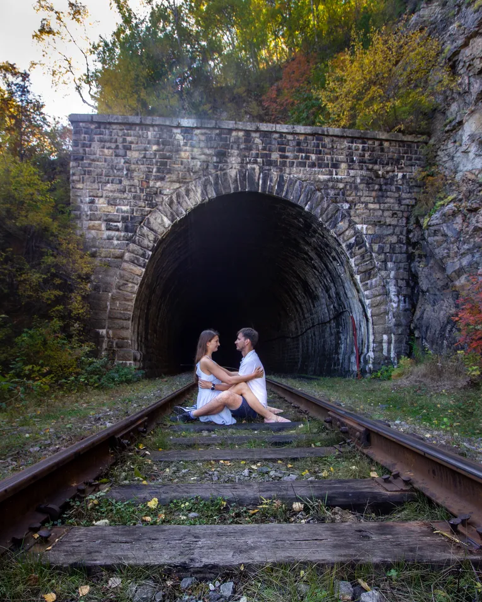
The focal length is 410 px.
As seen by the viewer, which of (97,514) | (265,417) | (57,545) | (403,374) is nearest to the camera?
(57,545)

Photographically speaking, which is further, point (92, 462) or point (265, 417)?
point (265, 417)

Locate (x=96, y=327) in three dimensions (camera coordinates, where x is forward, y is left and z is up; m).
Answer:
(10.44, 3.74, -0.69)

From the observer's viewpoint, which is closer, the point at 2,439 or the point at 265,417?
the point at 2,439

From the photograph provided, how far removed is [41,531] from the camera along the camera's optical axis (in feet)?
6.24

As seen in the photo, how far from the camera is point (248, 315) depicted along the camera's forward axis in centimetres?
2366

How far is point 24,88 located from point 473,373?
14717 mm

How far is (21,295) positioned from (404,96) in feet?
37.4

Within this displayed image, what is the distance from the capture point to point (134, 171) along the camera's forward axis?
1101cm

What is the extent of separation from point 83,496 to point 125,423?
1.44m

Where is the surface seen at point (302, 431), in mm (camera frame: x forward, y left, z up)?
(4406, -660, -1407)

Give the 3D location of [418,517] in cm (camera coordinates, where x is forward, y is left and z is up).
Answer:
(221, -96, -117)

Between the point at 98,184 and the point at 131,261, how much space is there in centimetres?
232

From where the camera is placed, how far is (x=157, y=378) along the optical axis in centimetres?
1300

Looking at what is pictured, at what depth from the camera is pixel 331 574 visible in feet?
5.31

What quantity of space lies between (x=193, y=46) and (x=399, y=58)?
13773 mm

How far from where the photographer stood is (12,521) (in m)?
2.00

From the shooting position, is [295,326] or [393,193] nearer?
[393,193]

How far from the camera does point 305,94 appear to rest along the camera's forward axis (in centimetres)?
1728

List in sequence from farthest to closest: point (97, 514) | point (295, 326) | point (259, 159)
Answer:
point (295, 326) → point (259, 159) → point (97, 514)

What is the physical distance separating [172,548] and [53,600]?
0.49 meters

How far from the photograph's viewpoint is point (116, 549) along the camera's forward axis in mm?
1790

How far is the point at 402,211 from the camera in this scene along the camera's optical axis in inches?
457
